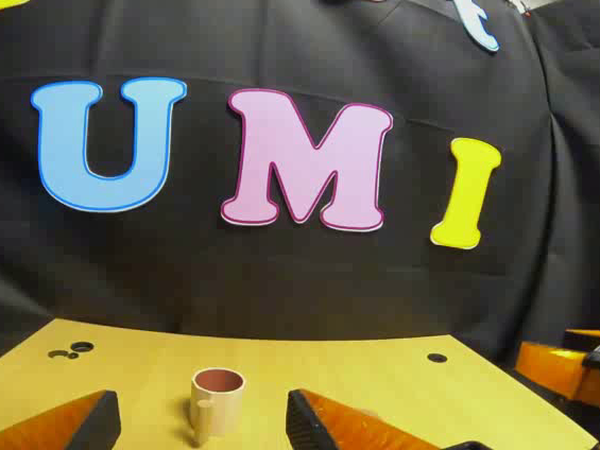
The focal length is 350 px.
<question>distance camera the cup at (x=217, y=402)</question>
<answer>Around 377 mm.</answer>
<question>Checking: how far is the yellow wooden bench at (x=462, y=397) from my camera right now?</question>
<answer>Close to 544 mm.</answer>
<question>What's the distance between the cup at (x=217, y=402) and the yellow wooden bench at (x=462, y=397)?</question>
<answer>Around 489 mm.</answer>
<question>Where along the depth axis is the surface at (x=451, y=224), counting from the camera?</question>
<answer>The surface at (x=451, y=224) sits about 733 mm away.</answer>
